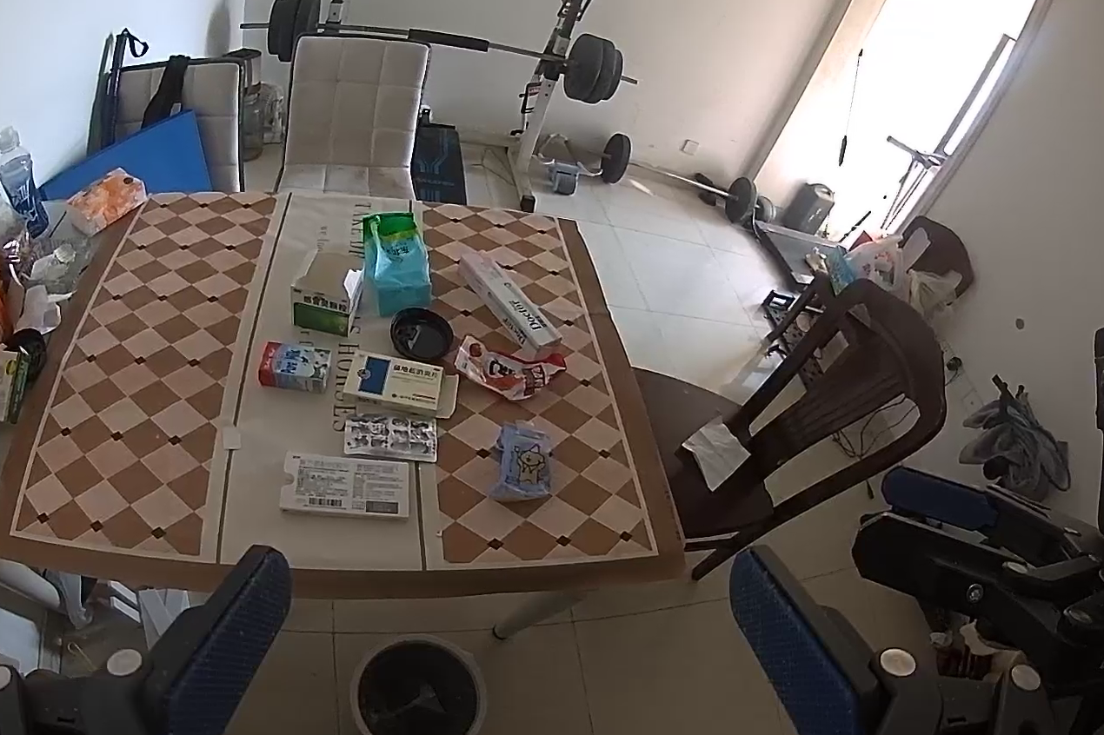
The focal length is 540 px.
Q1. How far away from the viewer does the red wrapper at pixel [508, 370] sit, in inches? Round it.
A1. 29 in

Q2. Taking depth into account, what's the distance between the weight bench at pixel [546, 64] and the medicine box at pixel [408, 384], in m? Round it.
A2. 1.84 m

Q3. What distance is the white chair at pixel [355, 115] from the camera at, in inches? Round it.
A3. 52 in

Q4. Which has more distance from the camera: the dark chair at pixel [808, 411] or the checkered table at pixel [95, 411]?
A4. The dark chair

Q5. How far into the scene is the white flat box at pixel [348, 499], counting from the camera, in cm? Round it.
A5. 54 cm

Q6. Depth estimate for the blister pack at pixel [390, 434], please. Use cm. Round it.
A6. 61 cm

